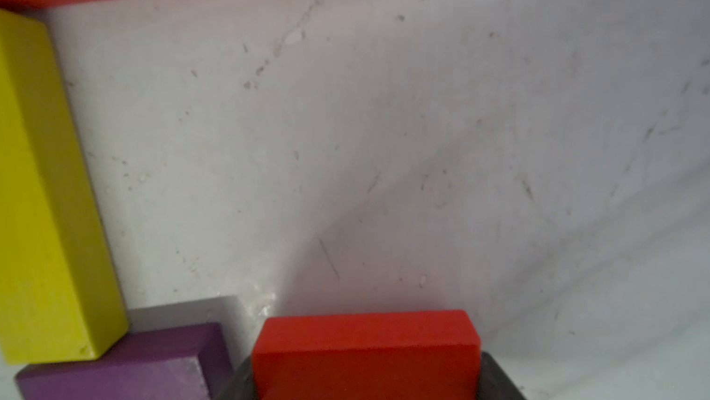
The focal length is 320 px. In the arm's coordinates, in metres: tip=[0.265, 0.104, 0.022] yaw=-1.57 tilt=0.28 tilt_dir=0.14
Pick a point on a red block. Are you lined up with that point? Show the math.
Red block: pixel (366, 351)
Where the gripper would land: (367, 373)
Error right in the picture ≈ 0.000 m
Error up in the picture ≈ 0.013 m
Picture right, in the arm's axes = (cos(yaw), sin(yaw)) = (cos(-1.57), sin(-1.57)) = (0.001, -1.000)
Picture up, in the arm's axes = (-sin(yaw), cos(yaw)) = (1.000, 0.001)
Move = error right × picture right + error up × picture up = 0.000 × (0.001, -1.000) + 0.013 × (1.000, 0.001) = (0.013, 0.000) m
Goal = tip + move = (0.265, 0.104) + (0.013, 0.000) = (0.278, 0.104) m
Length of the move = √(0.013² + 0.000²) = 0.013 m
Lined up (within 0.02 m)? 0.013 < 0.02, so yes
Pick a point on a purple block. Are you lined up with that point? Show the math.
Purple block: pixel (114, 390)
Where the gripper would land: (367, 373)
Error right in the picture ≈ -0.076 m
Error up in the picture ≈ -0.006 m
Picture right, in the arm's axes = (cos(yaw), sin(yaw)) = (cos(-1.57), sin(-1.57)) = (0.001, -1.000)
Picture up, in the arm's axes = (-sin(yaw), cos(yaw)) = (1.000, 0.001)
Move = error right × picture right + error up × picture up = -0.076 × (0.001, -1.000) + (-0.006) × (1.000, 0.001) = (-0.006, 0.076) m
Goal = tip + move = (0.265, 0.104) + (-0.006, 0.076) = (0.259, 0.180) m
Length of the move = √((-0.006)² + 0.076²) = 0.076 m
Lined up (within 0.02 m)? 0.076 ≥ 0.02, so no
